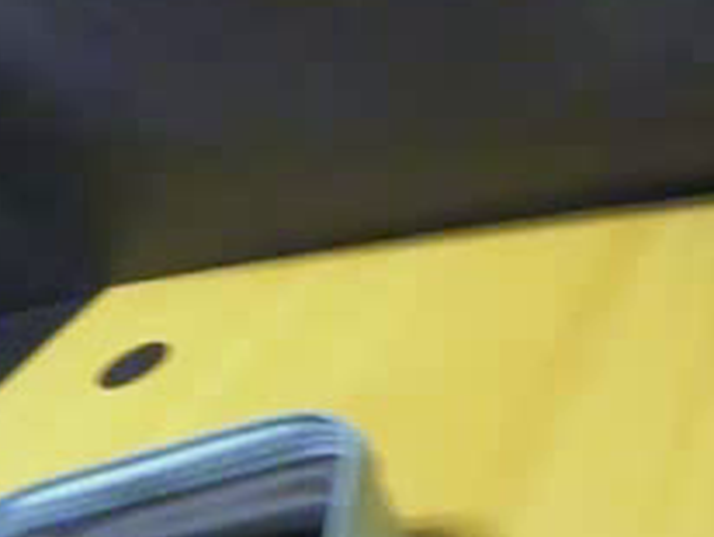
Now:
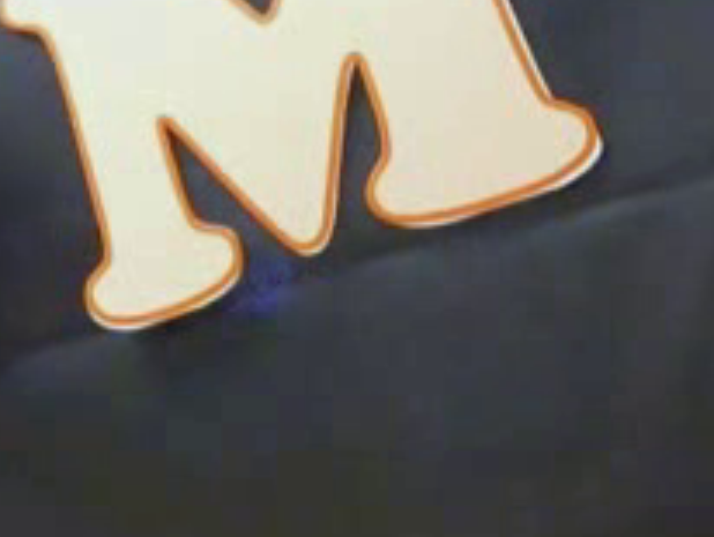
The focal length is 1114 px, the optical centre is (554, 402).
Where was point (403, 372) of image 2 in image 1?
out of view
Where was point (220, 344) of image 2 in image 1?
out of view
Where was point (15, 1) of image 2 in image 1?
out of view
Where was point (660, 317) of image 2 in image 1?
out of view
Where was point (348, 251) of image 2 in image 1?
out of view
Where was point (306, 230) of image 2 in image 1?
out of view
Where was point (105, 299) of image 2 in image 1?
out of view
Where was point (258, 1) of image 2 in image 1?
out of view
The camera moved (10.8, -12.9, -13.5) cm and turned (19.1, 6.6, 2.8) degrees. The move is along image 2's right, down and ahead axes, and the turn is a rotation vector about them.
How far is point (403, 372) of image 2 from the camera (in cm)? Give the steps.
Same point in image 1: out of view, so can't triangulate
Depth by eye ≈ 73.5 cm
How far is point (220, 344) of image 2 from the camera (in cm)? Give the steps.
Same point in image 1: out of view, so can't triangulate
Depth by eye ≈ 74.1 cm
